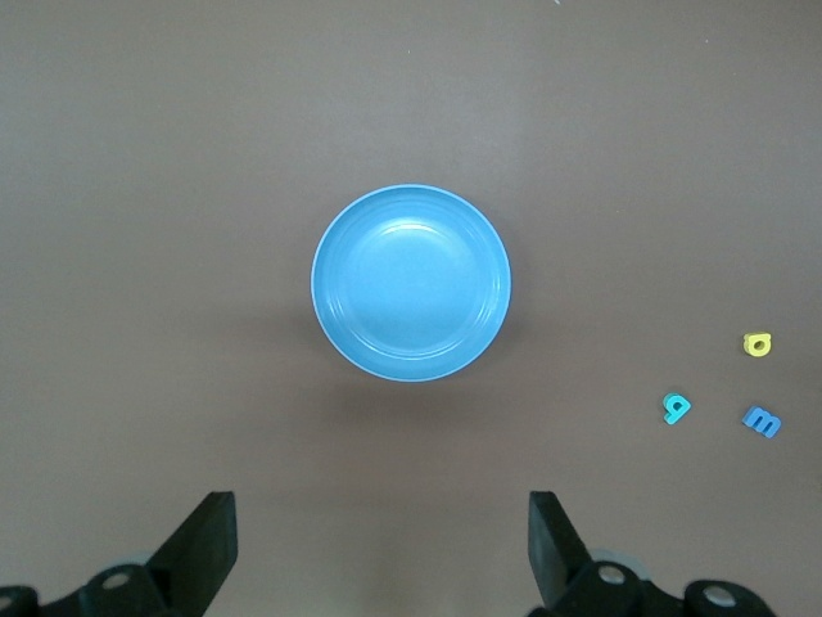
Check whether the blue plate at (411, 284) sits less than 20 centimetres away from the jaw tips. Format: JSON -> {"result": false}
